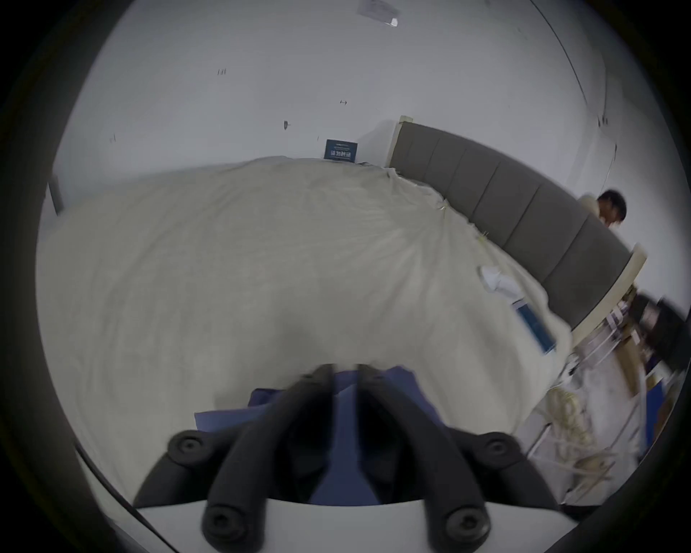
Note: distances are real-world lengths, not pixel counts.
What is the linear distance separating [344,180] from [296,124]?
47.6cm

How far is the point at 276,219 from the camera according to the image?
43.2cm

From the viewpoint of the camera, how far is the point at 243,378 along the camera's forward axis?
0.201 meters

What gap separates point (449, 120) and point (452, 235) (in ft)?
3.602

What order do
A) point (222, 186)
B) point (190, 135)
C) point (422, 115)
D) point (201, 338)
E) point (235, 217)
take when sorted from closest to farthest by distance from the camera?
point (201, 338)
point (235, 217)
point (222, 186)
point (190, 135)
point (422, 115)

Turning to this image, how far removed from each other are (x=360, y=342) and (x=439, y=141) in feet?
2.741

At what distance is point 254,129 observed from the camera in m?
0.737

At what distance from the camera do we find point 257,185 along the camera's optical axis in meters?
0.555

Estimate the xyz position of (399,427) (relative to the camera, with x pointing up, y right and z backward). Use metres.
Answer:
(-0.053, 0.019, -0.058)

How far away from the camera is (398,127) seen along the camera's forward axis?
2.903ft

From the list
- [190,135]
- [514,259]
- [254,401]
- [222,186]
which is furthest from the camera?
[190,135]

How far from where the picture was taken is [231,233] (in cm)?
37.0

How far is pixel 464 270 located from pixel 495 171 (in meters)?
0.375

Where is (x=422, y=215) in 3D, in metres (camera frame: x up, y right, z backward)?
(0.187, 0.231, -0.574)

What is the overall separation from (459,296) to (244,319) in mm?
376

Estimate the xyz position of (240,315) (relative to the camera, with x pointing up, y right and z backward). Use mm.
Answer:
(-54, -146, -256)

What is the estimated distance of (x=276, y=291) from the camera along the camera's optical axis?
0.299 meters

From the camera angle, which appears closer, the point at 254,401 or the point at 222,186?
the point at 254,401

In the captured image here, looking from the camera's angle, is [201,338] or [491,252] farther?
[491,252]

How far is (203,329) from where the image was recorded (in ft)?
0.743

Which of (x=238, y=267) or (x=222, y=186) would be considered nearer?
(x=238, y=267)

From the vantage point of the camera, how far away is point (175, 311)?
0.752 ft

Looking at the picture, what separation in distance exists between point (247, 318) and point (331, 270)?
161 millimetres
